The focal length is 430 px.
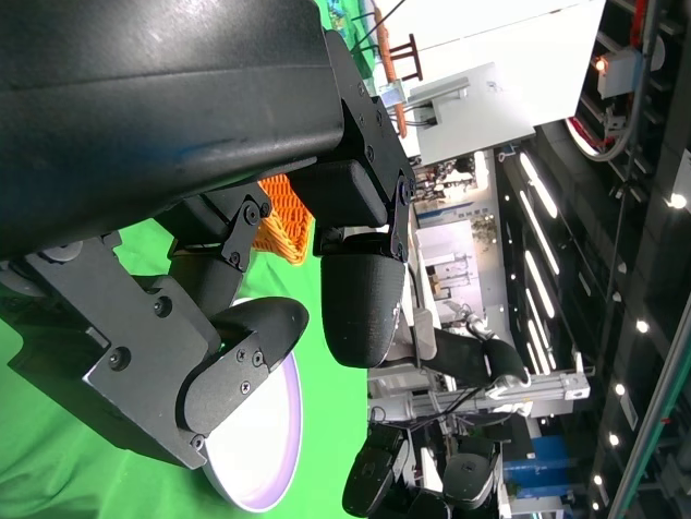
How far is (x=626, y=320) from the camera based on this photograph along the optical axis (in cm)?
420.5

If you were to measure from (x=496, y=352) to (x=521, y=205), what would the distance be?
344.6cm

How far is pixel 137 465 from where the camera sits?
0.280 m

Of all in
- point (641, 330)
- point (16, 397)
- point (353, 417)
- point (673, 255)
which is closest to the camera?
point (16, 397)

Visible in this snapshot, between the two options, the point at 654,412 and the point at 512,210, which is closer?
the point at 654,412

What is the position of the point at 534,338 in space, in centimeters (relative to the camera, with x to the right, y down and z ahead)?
(238.6, 99.6, 529.9)

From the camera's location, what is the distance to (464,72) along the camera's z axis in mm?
1524

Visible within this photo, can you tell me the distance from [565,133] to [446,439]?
3883 mm

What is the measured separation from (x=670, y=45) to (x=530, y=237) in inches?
96.10

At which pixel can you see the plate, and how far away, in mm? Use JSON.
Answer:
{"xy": [265, 458], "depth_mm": 414}

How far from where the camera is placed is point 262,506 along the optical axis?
360mm

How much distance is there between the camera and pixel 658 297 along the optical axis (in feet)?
12.285

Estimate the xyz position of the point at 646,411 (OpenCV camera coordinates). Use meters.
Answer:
(2.921, 1.473, 4.008)

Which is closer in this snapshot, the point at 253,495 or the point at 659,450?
the point at 253,495

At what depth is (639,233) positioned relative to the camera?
4.067 metres

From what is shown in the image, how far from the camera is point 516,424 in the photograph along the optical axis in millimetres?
2753

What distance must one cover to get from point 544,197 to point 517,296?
1246mm

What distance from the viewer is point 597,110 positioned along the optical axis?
13.379 feet
